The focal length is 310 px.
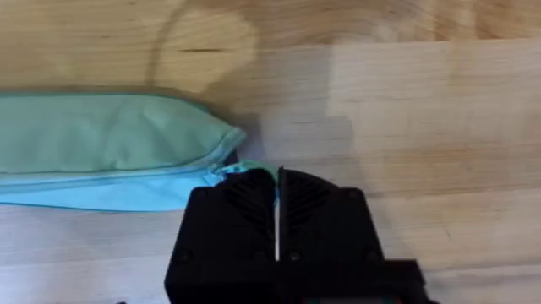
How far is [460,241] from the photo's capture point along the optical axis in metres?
0.311

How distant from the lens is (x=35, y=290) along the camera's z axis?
0.289 m

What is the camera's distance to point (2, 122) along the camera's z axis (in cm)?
21.5

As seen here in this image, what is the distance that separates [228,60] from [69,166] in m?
0.134

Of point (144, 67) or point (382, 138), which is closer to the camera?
point (144, 67)

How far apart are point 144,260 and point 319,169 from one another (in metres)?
0.183

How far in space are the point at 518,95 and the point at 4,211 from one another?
1.476 ft

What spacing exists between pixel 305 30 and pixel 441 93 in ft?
0.417

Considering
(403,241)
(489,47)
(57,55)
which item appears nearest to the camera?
(57,55)

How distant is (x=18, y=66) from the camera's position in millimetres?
228

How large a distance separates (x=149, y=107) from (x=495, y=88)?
28.0 cm

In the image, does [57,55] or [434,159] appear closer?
[57,55]

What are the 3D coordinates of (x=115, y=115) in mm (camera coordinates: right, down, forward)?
(-110, -22, 214)

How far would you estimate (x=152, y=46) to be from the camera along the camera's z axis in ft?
0.757

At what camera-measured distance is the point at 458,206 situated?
0.974 feet

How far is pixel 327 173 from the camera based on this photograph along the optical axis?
10.81 inches

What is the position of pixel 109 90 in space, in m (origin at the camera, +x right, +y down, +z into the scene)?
(-0.127, -0.044, 0.239)

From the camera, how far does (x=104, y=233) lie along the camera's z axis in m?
0.276

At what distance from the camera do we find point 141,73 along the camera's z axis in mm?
236

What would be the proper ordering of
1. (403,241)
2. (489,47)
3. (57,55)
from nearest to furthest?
(57,55) → (489,47) → (403,241)

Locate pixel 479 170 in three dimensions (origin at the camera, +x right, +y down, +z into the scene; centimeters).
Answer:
(19.0, 2.1, 28.6)

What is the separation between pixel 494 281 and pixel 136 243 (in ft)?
1.214

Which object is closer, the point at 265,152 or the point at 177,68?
the point at 177,68
